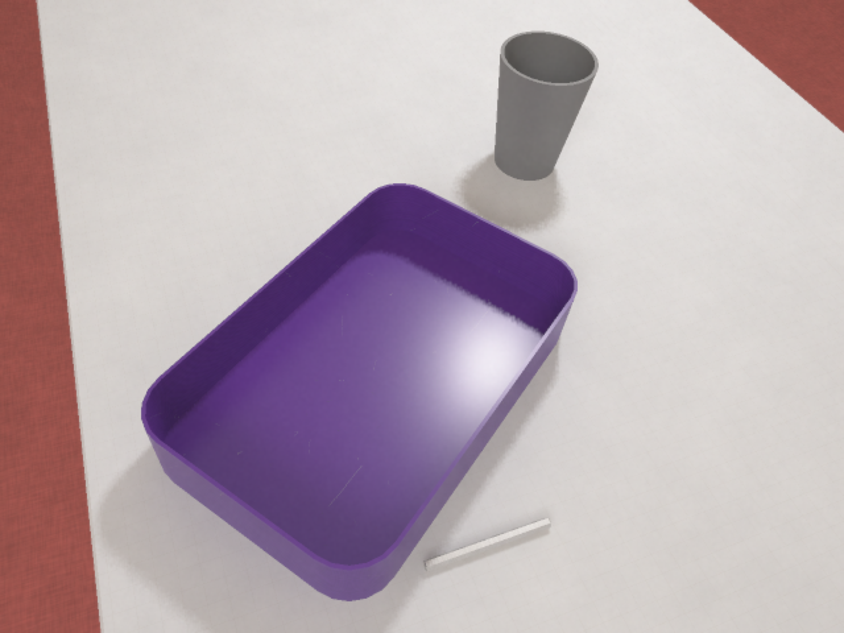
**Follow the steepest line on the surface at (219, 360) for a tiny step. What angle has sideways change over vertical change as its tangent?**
0°.

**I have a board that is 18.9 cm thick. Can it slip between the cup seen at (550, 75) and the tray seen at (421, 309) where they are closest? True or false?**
False.

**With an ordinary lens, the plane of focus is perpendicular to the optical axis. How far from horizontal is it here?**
39°.

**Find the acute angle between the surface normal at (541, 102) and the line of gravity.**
83°.

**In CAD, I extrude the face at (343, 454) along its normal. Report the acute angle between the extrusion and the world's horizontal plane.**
90°.

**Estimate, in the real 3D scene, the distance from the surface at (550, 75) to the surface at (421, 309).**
24.6 cm.

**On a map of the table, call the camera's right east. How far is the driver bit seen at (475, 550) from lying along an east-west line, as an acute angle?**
21°.

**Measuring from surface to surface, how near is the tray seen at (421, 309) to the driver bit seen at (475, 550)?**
0.9 cm.

